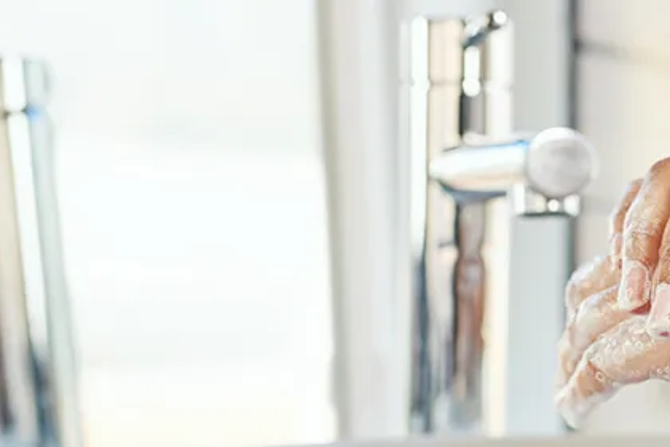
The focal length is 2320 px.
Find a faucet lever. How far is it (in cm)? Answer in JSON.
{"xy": [520, 170], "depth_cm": 119.3}
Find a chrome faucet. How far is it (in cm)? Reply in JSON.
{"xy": [471, 214], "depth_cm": 128.5}
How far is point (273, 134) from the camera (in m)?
1.48
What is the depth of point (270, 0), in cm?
147.1
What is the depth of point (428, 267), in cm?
128.3
